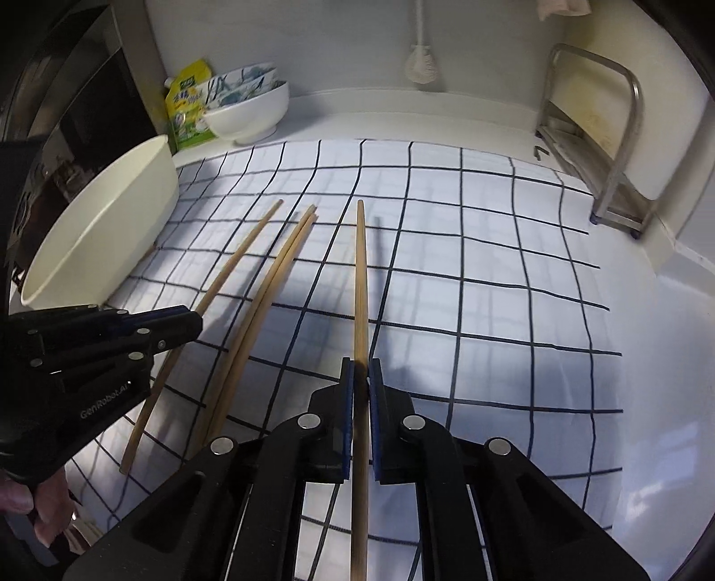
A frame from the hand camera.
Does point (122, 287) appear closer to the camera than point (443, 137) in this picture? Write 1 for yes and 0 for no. 1
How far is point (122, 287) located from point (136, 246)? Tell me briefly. About 48 millimetres.
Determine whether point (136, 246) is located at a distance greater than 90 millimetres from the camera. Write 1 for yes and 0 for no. 1
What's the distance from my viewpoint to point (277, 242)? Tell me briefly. Close to 206 millimetres.
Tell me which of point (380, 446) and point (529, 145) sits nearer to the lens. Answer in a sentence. Point (380, 446) is nearer.
